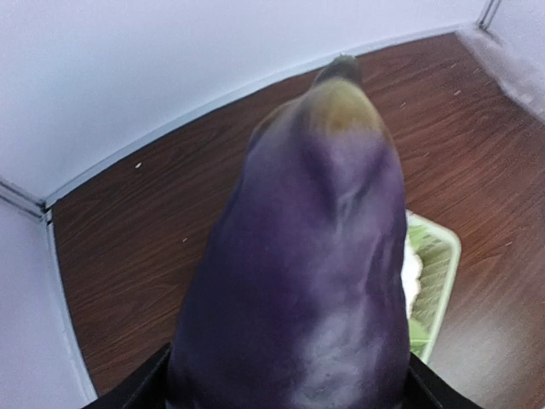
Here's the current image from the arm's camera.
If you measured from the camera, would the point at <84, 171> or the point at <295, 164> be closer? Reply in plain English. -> The point at <295, 164> is nearer.
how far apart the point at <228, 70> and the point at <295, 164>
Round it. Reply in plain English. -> Somewhere around 44 cm.
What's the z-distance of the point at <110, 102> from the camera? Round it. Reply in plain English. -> 36 cm, roughly.
